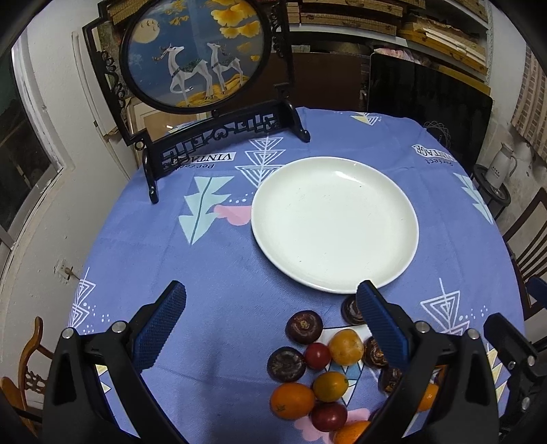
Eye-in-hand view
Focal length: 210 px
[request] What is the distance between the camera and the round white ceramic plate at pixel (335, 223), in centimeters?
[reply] 30.9 cm
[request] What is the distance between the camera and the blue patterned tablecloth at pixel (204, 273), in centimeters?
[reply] 28.4 cm
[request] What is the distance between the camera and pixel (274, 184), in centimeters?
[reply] 34.2 cm
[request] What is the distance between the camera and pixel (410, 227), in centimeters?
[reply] 26.8 cm
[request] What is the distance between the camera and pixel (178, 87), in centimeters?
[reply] 32.2 cm
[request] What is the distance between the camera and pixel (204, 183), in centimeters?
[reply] 40.4 cm
